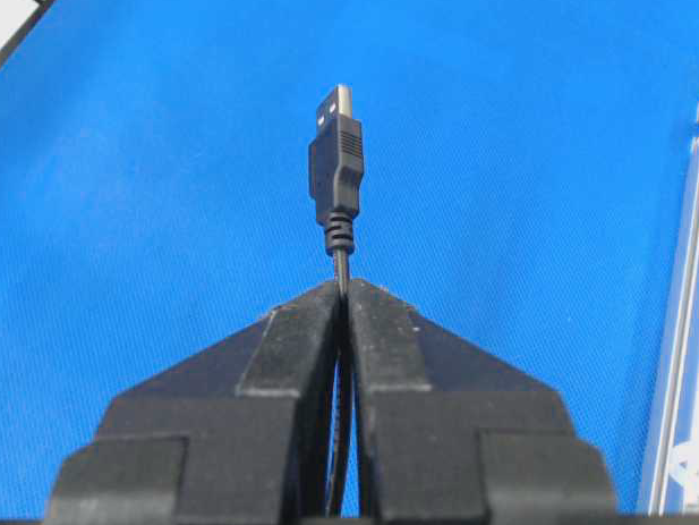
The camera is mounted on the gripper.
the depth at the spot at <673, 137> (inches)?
11.8in
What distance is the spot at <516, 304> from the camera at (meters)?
0.257m
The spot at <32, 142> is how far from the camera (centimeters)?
27.0cm
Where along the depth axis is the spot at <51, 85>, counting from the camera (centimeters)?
28.3cm
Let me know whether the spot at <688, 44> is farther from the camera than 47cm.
no
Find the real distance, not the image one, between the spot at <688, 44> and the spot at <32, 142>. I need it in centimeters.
27.7cm
